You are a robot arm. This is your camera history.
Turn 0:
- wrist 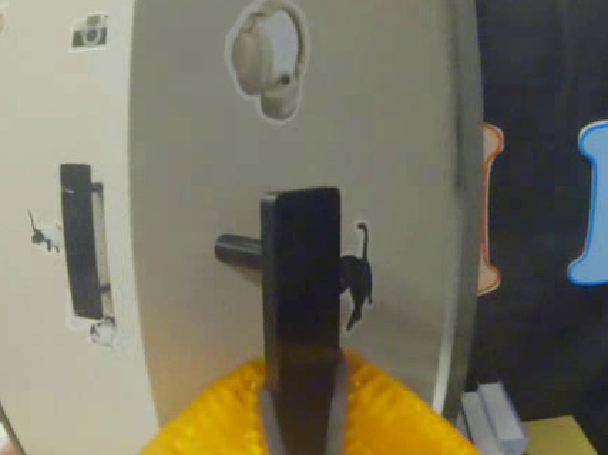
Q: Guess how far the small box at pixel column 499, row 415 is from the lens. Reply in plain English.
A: 48.3 cm from the camera.
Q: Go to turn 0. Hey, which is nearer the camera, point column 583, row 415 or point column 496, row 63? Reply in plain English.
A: Point column 496, row 63 sits closer.
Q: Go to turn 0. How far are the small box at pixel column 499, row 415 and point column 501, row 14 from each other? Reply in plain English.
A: Approximately 63.8 cm.
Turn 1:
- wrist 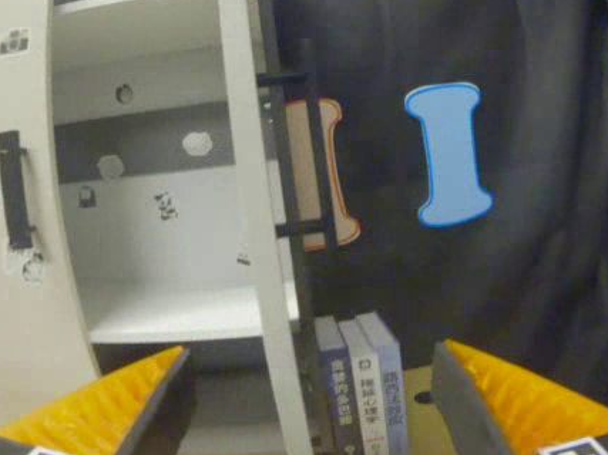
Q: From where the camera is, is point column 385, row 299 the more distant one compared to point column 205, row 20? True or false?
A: true
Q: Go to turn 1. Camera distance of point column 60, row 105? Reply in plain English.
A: Somewhere near 69.7 cm.
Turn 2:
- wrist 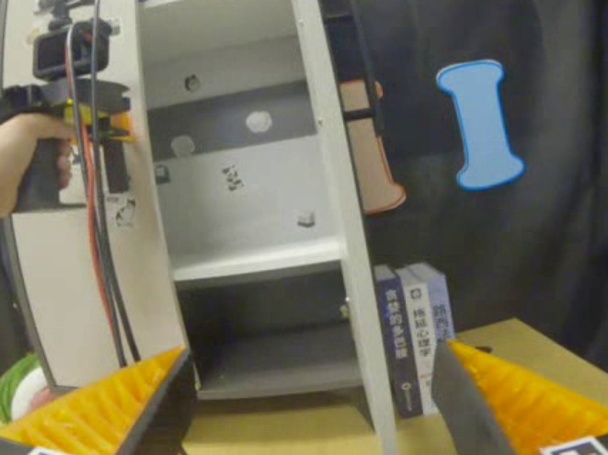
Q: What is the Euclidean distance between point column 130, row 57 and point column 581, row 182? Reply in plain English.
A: Estimated: 90.9 cm.
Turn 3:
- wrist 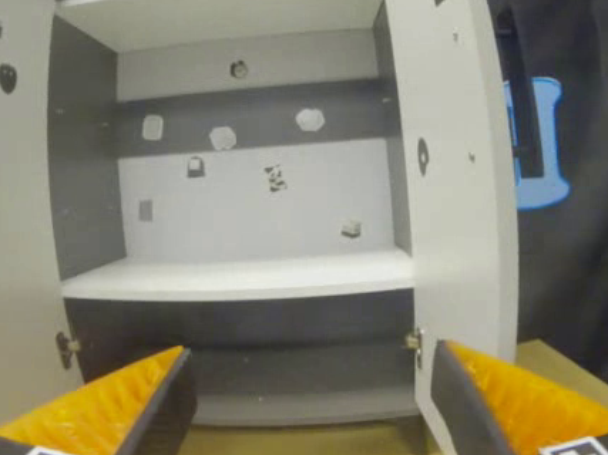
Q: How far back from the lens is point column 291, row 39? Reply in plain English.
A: It's 74.2 cm away.
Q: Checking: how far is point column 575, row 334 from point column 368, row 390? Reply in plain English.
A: They're about 59.2 cm apart.
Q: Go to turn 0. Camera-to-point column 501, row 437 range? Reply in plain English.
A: Depth: 43.6 cm.
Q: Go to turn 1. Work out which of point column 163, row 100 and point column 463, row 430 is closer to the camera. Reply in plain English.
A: That would be point column 463, row 430.
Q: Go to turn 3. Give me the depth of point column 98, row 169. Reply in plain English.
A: Roughly 70.6 cm from the viewpoint.
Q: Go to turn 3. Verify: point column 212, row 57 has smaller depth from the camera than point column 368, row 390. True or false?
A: false
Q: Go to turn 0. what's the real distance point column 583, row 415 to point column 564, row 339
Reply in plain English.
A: Estimated: 23.9 cm.
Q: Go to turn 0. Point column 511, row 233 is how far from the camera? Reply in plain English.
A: Its depth is about 64.9 cm.
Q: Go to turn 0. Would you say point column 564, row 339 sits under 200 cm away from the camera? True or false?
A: true
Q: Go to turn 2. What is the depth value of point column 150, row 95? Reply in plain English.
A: The depth is 84.4 cm.
